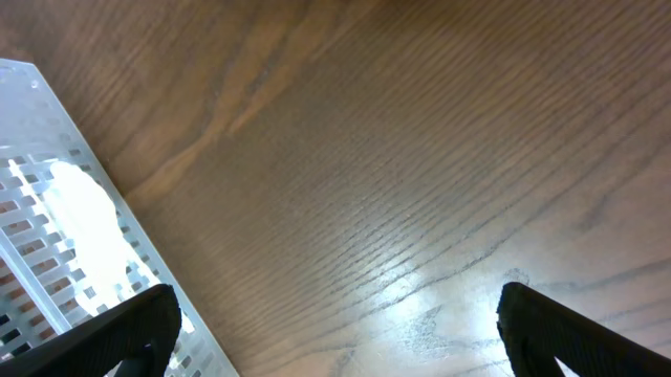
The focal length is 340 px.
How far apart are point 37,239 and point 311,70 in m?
0.192

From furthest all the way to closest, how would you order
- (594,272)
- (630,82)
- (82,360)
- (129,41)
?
(129,41), (594,272), (630,82), (82,360)

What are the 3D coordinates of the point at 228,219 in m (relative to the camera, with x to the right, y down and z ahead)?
(-0.078, 0.024, 0.253)

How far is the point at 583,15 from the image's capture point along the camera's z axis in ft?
0.566

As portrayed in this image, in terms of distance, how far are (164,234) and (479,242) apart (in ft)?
0.768

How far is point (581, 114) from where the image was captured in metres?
0.184

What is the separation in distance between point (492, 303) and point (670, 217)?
108 millimetres

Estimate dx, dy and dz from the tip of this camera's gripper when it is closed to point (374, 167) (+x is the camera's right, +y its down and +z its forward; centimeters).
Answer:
(2.7, -4.8, 12.3)

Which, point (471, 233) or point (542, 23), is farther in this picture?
point (471, 233)

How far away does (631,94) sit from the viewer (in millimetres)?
177

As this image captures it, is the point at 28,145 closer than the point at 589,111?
No

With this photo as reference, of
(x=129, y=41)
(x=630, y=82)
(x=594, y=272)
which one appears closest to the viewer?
(x=630, y=82)

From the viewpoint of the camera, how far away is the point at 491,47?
0.186 metres

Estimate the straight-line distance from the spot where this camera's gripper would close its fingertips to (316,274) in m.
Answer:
0.157

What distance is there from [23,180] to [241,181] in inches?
5.14

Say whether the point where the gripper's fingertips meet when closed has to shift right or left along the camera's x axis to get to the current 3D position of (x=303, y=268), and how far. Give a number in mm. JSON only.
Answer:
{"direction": "left", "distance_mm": 21}

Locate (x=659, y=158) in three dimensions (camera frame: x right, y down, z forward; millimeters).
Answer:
(176, -15, 181)

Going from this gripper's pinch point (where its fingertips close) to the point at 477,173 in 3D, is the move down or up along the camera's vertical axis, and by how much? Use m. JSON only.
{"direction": "up", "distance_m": 0.043}

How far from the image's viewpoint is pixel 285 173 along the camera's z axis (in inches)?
9.16

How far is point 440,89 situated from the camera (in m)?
0.197

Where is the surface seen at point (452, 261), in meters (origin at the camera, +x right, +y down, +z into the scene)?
(0.079, 0.049, 0.222)

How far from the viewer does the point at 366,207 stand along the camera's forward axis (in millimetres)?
226

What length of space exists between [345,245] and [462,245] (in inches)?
3.04

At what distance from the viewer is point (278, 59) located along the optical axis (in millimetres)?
214

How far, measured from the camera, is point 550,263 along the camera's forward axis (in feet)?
0.683

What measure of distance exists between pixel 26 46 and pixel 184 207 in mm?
169

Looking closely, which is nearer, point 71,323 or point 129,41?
point 71,323
